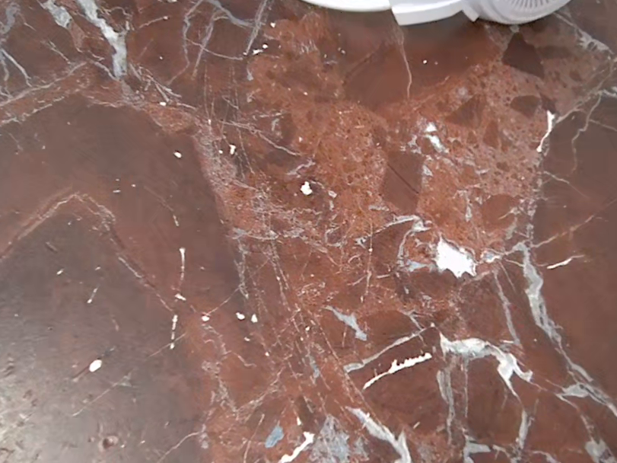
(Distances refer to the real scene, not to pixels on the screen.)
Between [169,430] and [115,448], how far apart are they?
0.066 feet

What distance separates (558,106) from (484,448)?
177mm

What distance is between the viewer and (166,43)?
0.297 m

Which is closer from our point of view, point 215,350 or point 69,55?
point 215,350

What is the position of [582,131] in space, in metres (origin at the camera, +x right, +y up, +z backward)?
(0.150, 0.051, -0.262)

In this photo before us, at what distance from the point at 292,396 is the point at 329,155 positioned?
11.2cm

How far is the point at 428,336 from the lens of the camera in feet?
0.726

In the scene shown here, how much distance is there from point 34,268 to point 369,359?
15.0 cm

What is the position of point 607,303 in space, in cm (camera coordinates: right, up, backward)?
(14.1, -3.2, -22.1)

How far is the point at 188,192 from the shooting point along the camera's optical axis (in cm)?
25.9

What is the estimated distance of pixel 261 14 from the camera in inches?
12.00

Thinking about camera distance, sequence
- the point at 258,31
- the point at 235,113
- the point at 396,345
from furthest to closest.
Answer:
the point at 258,31 → the point at 235,113 → the point at 396,345

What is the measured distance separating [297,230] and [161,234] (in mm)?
61

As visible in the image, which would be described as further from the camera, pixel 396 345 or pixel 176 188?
pixel 176 188

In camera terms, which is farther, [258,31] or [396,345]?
[258,31]

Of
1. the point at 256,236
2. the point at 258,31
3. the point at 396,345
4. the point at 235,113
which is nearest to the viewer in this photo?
the point at 396,345

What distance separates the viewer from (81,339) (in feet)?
0.760

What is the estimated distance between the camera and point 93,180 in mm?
263

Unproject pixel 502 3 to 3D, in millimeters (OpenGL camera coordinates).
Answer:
(102, 112, -259)

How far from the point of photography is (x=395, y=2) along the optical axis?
0.266 meters

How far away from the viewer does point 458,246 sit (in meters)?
0.238

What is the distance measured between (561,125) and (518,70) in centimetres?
4.0

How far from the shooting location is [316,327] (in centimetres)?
22.7
